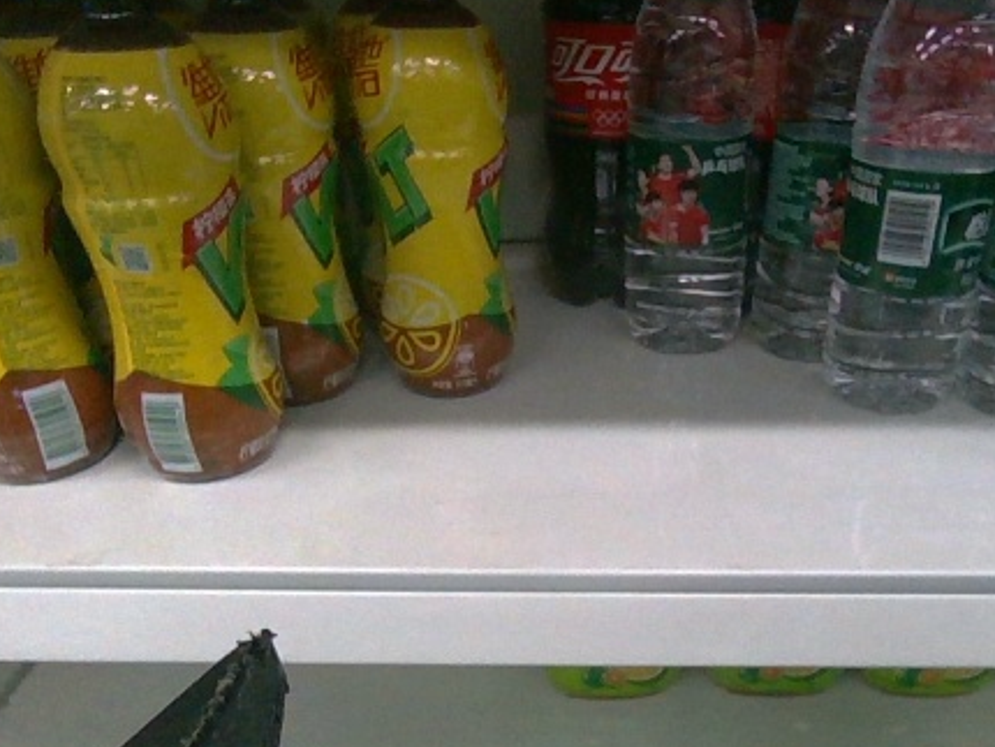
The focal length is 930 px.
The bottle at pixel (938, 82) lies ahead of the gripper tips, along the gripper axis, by 33.1 centimeters.
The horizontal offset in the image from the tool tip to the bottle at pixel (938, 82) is 14.2 centimeters right.
